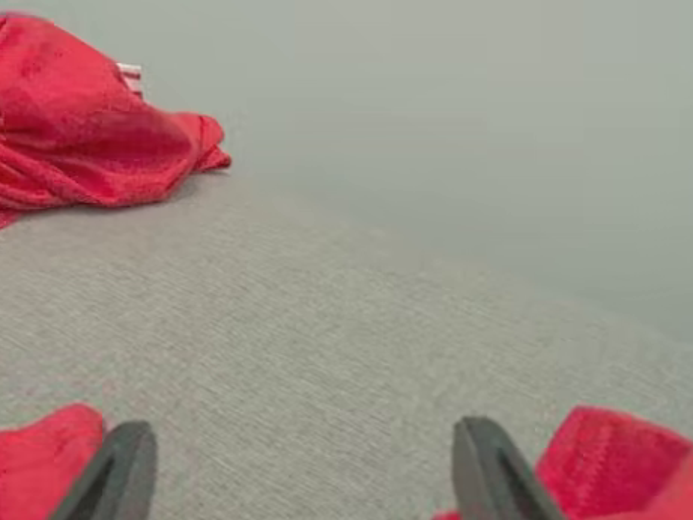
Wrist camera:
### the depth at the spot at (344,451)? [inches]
approximately 9.6 inches

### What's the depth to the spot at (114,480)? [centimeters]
approximately 8.9 centimeters

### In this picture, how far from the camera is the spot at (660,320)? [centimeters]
approximately 64.2 centimeters

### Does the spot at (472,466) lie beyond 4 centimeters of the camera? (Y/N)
Y

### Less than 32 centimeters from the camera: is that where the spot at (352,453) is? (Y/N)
Y

